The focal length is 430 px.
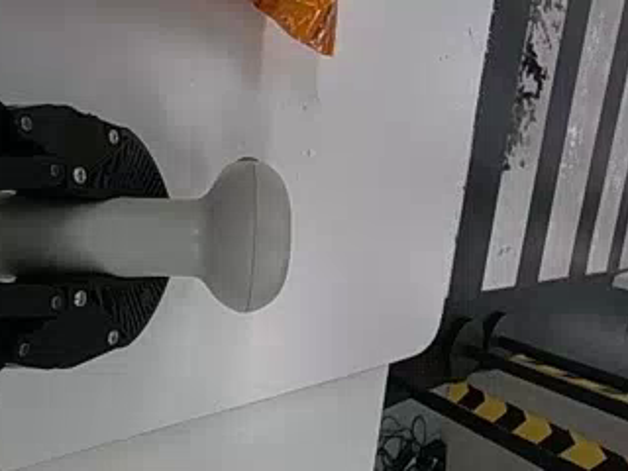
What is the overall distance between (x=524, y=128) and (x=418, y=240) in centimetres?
211.3

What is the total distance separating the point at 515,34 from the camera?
1.97 m

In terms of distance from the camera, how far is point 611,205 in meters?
3.45

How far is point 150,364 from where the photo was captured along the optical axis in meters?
0.24

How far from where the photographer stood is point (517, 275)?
8.087ft

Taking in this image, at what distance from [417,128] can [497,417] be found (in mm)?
1969

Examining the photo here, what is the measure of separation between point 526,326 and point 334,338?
108.38 inches

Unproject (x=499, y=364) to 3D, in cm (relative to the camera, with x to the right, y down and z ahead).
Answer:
(85.0, 59.2, 198.5)

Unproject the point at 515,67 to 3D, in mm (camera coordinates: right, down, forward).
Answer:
(943, -790, 2024)

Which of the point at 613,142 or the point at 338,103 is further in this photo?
the point at 613,142

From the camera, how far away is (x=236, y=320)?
0.28m

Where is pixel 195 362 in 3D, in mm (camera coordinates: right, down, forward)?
(-75, 80, 265)

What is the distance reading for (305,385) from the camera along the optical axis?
336mm

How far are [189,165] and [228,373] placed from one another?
0.460 feet

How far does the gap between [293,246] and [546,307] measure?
10.032ft

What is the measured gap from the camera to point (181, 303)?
252mm

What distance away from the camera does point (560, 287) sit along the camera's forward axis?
9.836 ft

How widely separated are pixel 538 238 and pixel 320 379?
2597 mm

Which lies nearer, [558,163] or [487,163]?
[487,163]

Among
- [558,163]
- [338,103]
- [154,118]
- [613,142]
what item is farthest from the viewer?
[613,142]

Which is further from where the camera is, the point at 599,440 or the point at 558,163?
the point at 558,163

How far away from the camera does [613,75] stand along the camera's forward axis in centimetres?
295.7

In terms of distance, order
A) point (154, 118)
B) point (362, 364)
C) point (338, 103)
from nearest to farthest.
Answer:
point (154, 118) < point (338, 103) < point (362, 364)
